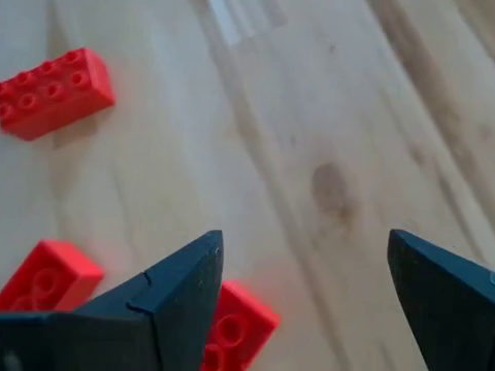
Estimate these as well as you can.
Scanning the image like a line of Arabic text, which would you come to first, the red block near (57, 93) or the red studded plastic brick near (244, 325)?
the red studded plastic brick
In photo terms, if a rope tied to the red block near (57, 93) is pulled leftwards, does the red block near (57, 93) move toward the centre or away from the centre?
away from the centre
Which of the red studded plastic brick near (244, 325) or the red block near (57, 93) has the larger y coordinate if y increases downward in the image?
the red studded plastic brick
